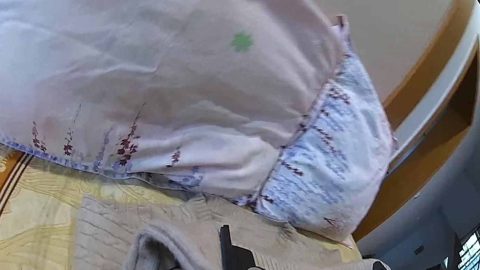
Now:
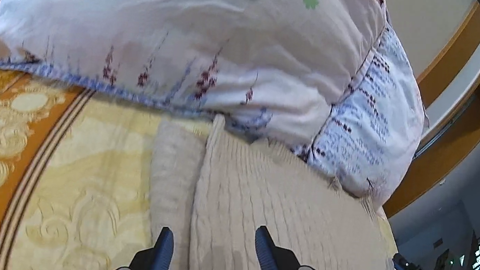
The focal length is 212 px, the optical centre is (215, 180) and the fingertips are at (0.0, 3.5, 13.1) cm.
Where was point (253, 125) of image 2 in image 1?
[186, 184]
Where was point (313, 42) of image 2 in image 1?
[248, 90]
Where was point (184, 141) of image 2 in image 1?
[102, 217]
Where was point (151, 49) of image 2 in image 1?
[67, 122]
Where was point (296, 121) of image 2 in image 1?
[233, 176]
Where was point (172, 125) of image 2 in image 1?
[92, 200]
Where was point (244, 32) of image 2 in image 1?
[161, 93]
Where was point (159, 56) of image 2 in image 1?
[76, 128]
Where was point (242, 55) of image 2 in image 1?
[164, 115]
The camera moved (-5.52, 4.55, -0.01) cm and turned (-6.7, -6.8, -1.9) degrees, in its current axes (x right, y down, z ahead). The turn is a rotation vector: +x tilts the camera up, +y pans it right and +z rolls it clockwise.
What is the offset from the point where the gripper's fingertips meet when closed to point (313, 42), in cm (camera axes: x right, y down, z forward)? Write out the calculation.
In image 1: (248, 90)
Lens distortion: too large to triangulate
Depth ≈ 19.7 cm
Right of the camera ≈ 11.9 cm
Down from the camera ≈ -16.8 cm
Offset = (right, down, depth) − fingertips = (11.9, -16.8, 19.7) − (0.0, 3.5, 13.1) = (11.9, -20.3, 6.6) cm
Would the fingertips close on that exact spot? no
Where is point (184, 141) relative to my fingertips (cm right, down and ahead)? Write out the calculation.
In image 1: (102, 217)
Lens distortion: too large to triangulate
Depth ≈ 20.0 cm
Right of the camera = (x − centre x) × depth / focal length = (184 − 215) × 20.0 / 212 = -2.9 cm
Down from the camera = (y − centre y) × depth / focal length = (141 − 180) × 20.0 / 212 = -3.7 cm
Offset = (right, down, depth) − fingertips = (-2.9, -3.7, 20.0) − (0.0, 3.5, 13.1) = (-2.9, -7.2, 6.9) cm
Would the fingertips close on that exact spot? no
